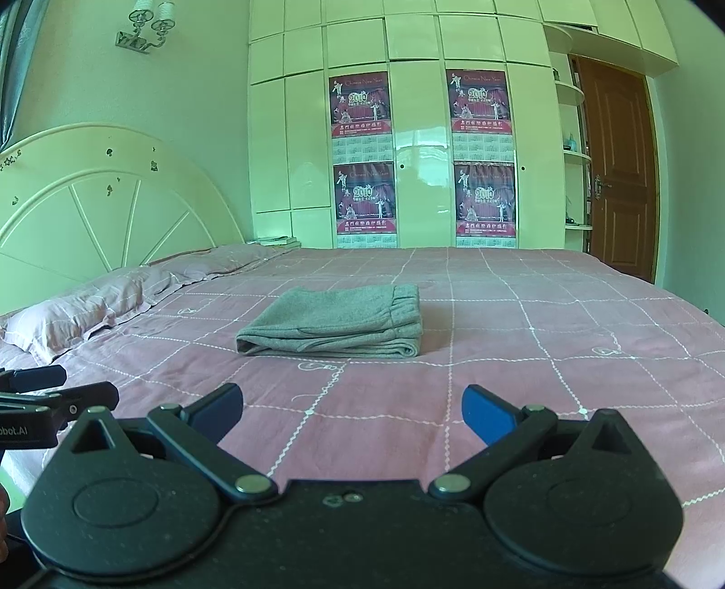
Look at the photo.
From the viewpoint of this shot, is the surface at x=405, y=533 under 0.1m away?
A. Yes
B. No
A
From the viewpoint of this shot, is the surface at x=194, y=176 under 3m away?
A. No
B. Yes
B
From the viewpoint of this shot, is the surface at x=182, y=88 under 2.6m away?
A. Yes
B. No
A
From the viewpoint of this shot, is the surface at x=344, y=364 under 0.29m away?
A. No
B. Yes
A
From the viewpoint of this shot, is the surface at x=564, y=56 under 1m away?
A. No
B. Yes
A
